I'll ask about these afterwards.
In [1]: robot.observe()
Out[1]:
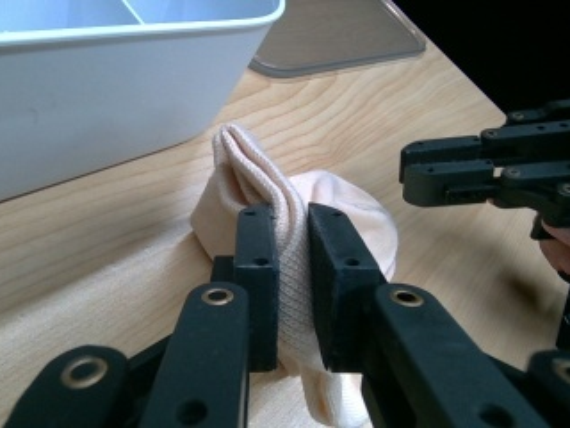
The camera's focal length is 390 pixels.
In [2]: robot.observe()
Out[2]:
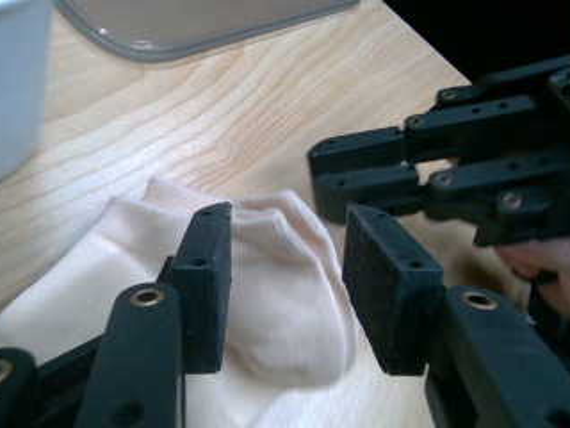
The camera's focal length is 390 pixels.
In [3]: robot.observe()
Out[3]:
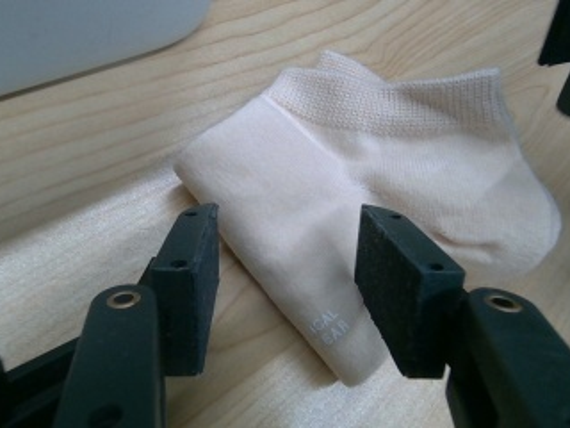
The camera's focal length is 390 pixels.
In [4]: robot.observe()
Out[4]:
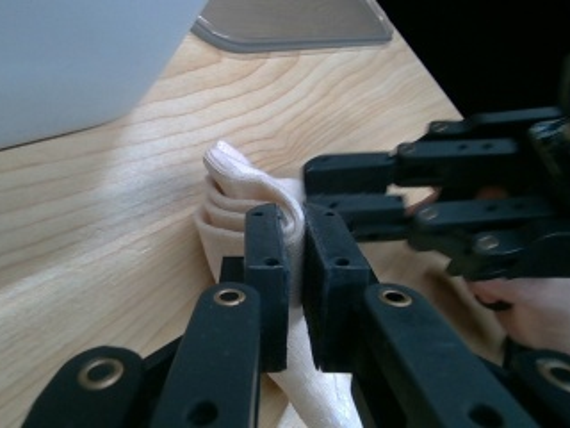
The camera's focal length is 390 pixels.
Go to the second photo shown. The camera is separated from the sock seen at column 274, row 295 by 11.1 centimeters.
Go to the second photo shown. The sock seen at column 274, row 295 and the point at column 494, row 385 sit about 6.5 centimeters from each other.
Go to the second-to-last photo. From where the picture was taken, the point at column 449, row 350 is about 7.2 centimeters away.
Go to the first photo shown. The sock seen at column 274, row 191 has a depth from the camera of 11.7 centimeters.
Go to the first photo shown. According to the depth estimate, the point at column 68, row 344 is 12.5 centimeters from the camera.
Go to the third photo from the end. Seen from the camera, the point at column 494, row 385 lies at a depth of 5.4 centimeters.
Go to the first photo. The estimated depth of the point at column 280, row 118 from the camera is 25.5 centimeters.
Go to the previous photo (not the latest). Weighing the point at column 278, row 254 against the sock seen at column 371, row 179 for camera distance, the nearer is the point at column 278, row 254.
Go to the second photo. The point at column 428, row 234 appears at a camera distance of 24.8 centimeters.
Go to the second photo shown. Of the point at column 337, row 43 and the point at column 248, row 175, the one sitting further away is the point at column 337, row 43.
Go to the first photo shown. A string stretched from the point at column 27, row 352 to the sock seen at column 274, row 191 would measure 9.5 centimeters.
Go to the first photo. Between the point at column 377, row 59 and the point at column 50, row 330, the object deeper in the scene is the point at column 377, row 59.
